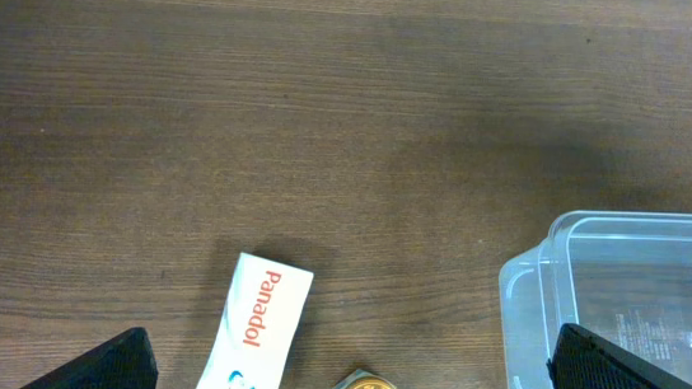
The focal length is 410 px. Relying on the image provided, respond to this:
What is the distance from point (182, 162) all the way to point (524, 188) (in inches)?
10.81

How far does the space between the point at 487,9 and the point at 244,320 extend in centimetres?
35.8

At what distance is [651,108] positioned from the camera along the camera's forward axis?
0.375 metres

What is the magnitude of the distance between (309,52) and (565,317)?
11.24 inches

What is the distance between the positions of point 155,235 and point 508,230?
10.50 inches

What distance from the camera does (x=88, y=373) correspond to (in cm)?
7.3

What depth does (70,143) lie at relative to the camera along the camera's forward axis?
321mm

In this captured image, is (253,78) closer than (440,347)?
No

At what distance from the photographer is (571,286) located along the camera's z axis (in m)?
0.212

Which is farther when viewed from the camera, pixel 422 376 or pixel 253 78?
pixel 253 78

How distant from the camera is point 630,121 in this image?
0.368 m

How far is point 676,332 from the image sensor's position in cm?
30.3

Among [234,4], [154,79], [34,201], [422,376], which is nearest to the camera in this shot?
[422,376]

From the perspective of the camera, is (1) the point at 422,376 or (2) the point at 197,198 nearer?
(1) the point at 422,376

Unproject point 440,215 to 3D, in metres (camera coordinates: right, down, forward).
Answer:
(0.075, 0.017, 0.323)

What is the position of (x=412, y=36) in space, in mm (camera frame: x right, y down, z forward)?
(62, -146, 381)

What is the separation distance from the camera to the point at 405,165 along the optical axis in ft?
1.101

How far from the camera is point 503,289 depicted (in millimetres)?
306

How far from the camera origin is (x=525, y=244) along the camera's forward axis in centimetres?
32.0

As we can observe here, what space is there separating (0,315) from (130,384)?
26.7 cm

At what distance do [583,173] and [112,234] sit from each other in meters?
0.376

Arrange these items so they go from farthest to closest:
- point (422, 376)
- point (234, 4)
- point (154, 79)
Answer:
point (234, 4) > point (154, 79) > point (422, 376)

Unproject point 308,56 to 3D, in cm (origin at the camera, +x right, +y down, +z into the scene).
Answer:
(-3.3, -12.1, 36.5)
